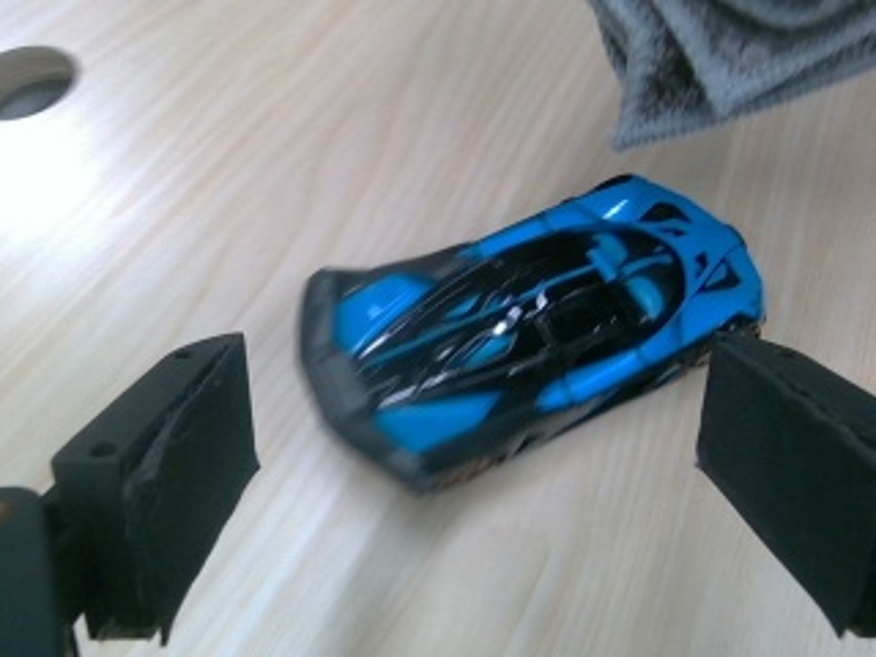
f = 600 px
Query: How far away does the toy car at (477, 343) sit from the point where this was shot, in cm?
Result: Approx. 16.6 centimetres.
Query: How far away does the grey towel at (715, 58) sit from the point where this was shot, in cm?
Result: Approx. 12.5 centimetres.
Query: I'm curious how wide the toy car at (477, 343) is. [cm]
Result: Approx. 6.5 centimetres.
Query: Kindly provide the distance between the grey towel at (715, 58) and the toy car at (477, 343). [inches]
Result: Approx. 3.4 inches.
